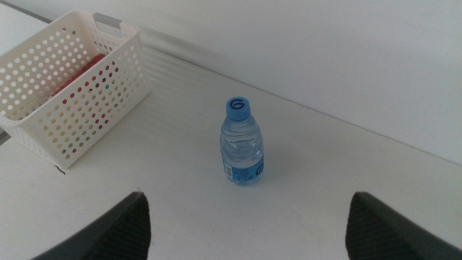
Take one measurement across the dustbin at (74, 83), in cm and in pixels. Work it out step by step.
Actual span ≈ 21.3 cm
Opposite edges: (31, 37), (112, 125)
Span in pixels = √((112 − 31)² + (125 − 37)²) = 120 px
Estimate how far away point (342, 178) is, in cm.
51.9
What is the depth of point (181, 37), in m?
0.70
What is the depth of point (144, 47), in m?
0.79
